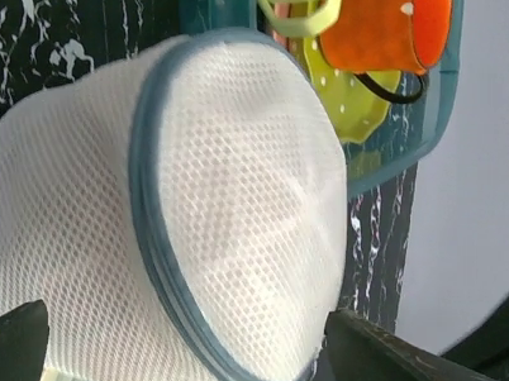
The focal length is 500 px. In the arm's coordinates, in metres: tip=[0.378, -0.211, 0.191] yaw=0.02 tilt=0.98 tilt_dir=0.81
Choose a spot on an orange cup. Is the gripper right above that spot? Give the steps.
Orange cup: at (391, 29)
Spot straight below the gripper: (55, 267)
Offset right in the picture ≈ 0.305 m
Offset up in the picture ≈ 0.135 m
Picture right, in the arm's axes = (cos(yaw), sin(yaw)) = (cos(0.02), sin(0.02)) = (1.000, 0.020)
Picture up, in the arm's axes = (-sin(yaw), cos(yaw)) = (-0.020, 1.000)
Move = offset right × picture right + offset up × picture up = 0.305 × (1.000, 0.020) + 0.135 × (-0.020, 1.000) = (0.302, 0.141) m
New position = tip + move = (0.378, -0.211) + (0.302, 0.141) = (0.680, -0.070) m
Length of the move = √(0.302² + 0.141²) = 0.333 m
Lined up (within 0.02 m)? 0.333 ≥ 0.02, so no
